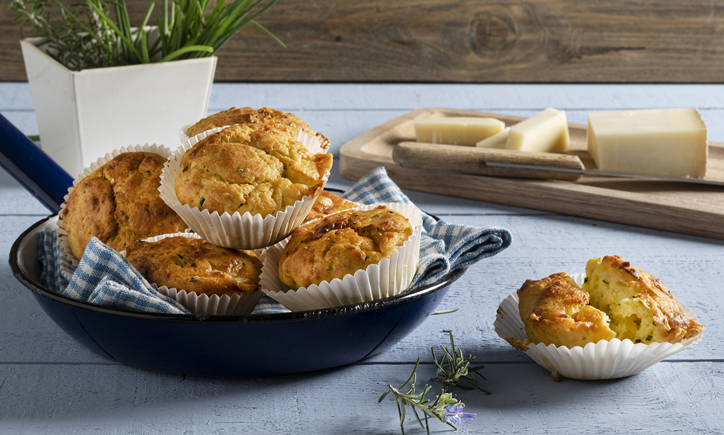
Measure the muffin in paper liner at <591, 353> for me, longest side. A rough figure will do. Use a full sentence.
Lengthwise, the muffin in paper liner at <591, 353> comes in at around 8 cm.
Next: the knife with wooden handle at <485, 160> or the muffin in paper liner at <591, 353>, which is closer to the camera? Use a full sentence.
Of the muffin in paper liner at <591, 353> and the knife with wooden handle at <485, 160>, the one nearer the lens is the muffin in paper liner.
